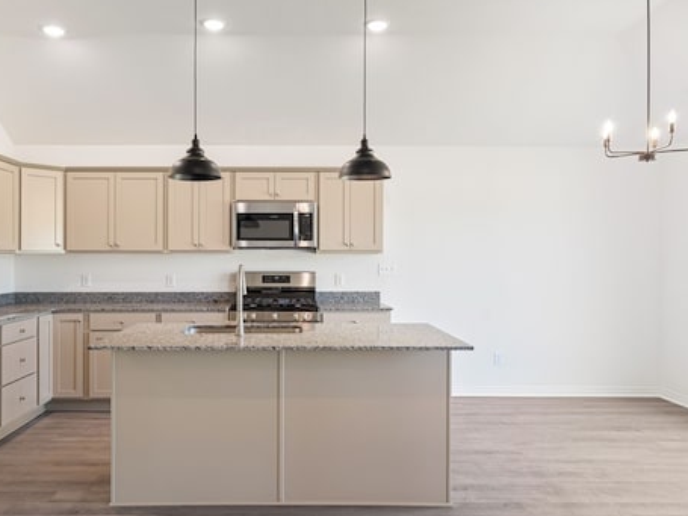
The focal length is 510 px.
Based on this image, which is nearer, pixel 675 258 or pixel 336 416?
pixel 336 416

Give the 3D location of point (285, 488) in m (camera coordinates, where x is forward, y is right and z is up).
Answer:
(2.93, -0.34, -1.31)

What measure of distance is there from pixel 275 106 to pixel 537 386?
3926mm

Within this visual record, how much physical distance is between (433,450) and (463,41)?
3.24 metres

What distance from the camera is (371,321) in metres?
4.93

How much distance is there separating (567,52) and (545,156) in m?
1.25

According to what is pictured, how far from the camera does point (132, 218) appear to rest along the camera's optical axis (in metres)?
4.99

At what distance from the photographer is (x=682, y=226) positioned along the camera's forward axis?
5.40m

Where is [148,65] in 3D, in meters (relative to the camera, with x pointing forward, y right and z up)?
(4.37, -1.72, 1.69)

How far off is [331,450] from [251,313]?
2.24 meters

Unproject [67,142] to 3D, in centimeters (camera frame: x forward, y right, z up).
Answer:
(514, -291, 121)

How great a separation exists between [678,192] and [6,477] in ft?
20.7

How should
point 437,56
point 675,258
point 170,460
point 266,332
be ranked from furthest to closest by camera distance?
point 675,258
point 437,56
point 266,332
point 170,460

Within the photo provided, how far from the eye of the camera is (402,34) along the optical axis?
13.7 feet

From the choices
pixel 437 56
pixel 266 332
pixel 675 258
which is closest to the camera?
pixel 266 332

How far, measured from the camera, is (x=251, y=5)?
140 inches

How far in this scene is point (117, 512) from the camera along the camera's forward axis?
9.16 feet

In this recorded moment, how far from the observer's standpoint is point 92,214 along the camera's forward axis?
493 cm

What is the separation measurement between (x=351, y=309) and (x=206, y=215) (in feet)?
5.65

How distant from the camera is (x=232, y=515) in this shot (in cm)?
283

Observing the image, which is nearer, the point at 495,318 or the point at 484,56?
the point at 484,56

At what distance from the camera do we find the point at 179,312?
4.78 meters
